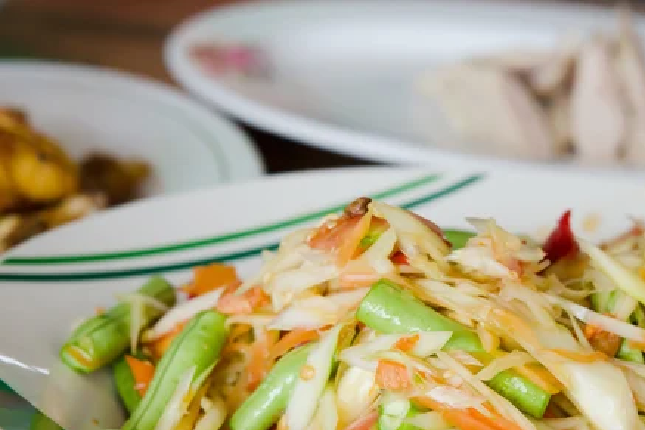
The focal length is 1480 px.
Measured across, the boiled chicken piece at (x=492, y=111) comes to thirty-five millimetres.
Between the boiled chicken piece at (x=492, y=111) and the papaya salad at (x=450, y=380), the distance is three hundred sixteen millimetres.
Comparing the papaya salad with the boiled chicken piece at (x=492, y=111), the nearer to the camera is the papaya salad.
